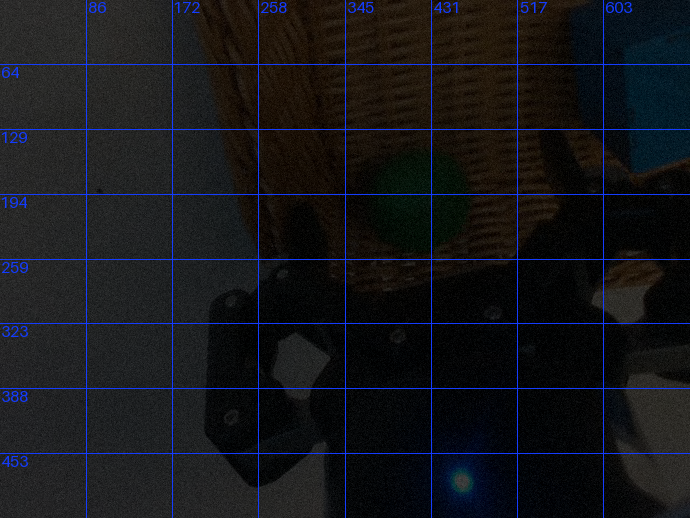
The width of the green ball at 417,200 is 0.044 metres.
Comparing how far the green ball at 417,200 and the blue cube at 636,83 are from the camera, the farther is the green ball.
